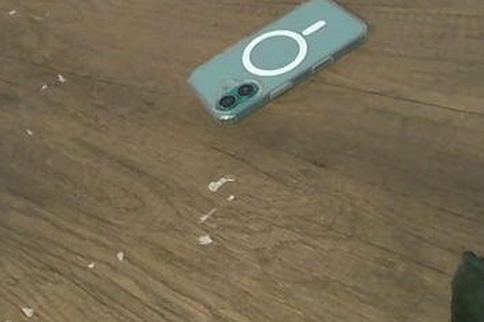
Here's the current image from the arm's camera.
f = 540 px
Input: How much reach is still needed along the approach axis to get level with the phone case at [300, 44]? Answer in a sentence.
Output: Moving straight along its axis, the tool tip reaches the level of the phone case at [300, 44] after 0.364 meters.
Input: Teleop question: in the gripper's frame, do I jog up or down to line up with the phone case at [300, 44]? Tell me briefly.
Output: It's down in the gripper's frame.
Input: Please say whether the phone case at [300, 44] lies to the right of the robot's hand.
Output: Yep
